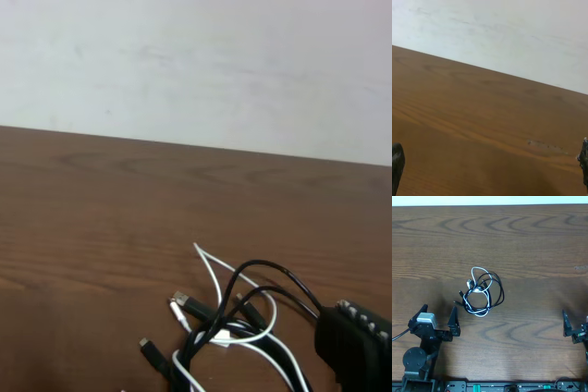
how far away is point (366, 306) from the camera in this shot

37.1 centimetres

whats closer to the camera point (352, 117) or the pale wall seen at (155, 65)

the pale wall seen at (155, 65)

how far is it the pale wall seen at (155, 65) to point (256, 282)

35.5 centimetres

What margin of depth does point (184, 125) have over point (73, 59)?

9.2 centimetres

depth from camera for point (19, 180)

41.6 centimetres

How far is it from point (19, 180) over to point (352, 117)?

55.9 centimetres

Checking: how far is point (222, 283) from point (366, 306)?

14.8 centimetres

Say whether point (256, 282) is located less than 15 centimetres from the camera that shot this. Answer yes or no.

no

